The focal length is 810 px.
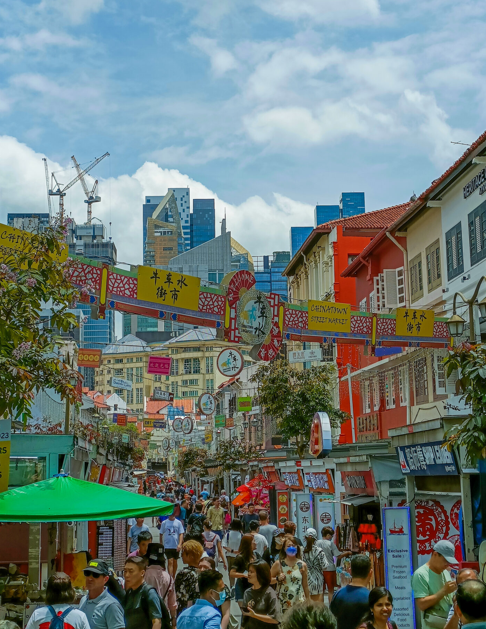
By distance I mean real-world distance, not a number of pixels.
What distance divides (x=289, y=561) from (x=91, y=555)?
7.60m

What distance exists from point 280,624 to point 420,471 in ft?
19.4

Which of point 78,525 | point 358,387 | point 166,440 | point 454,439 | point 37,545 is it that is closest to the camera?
point 454,439

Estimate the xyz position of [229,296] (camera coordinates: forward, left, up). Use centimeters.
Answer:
(1775, 30, 39)

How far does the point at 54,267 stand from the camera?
10.5 metres

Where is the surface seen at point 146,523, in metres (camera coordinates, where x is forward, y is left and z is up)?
(50.37, 6.03, -13.01)

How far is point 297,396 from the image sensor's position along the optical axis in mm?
33392

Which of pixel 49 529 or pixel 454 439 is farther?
pixel 49 529

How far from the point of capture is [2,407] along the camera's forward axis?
32.7 ft

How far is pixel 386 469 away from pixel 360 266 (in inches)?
878

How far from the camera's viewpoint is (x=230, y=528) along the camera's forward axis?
1690 cm

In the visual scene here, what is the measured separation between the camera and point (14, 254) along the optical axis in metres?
11.1

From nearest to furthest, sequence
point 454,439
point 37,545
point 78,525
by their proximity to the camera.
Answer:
1. point 454,439
2. point 37,545
3. point 78,525

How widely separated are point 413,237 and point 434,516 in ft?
61.4

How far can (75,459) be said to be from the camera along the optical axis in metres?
18.3

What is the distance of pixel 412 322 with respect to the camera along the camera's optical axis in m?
22.0

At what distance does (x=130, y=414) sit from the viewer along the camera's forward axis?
5490cm

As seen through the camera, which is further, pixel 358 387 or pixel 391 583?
pixel 358 387

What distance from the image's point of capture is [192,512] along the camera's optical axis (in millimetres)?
30265

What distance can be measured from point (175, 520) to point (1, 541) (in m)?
3.87

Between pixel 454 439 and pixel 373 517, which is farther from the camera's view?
pixel 373 517

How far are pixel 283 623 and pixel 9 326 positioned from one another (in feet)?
19.5

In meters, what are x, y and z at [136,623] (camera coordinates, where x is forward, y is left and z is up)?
(7.60, 1.00, -2.90)
